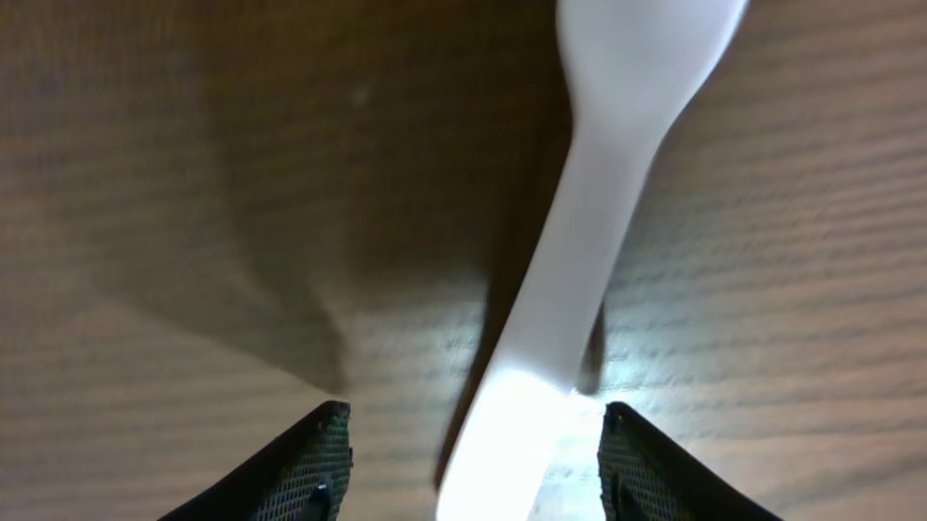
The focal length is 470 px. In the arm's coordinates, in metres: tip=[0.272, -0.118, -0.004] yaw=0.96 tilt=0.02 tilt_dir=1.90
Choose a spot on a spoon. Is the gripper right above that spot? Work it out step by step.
Spoon: at (642, 45)
Spot straight below the gripper: (462, 405)
Offset right in the image ≈ 0.026 m
Offset up in the image ≈ 0.072 m
Image right, in the arm's axes = (cos(yaw), sin(yaw)) = (cos(0.96), sin(0.96)) = (0.574, 0.819)
Image up, in the arm's axes = (-sin(yaw), cos(yaw)) = (-0.819, 0.574)
Move = offset right · image right + offset up · image up = 0.026 · (0.574, 0.819) + 0.072 · (-0.819, 0.574) = (-0.044, 0.063) m
New position = tip + move = (0.272, -0.118) + (-0.044, 0.063) = (0.228, -0.055) m
Distance to move = √((-0.044)² + 0.063²) = 0.077 m
Lined up (within 0.02 m)? 0.077 ≥ 0.02, so no
